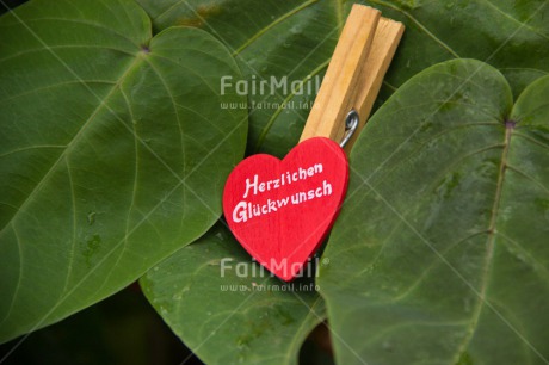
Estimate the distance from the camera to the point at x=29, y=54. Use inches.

10.8

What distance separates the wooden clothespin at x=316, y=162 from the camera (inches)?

10.1

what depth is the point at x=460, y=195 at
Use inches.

9.7

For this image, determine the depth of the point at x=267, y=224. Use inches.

10.3

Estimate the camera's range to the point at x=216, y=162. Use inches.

10.7

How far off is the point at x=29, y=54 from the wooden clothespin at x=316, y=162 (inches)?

3.0

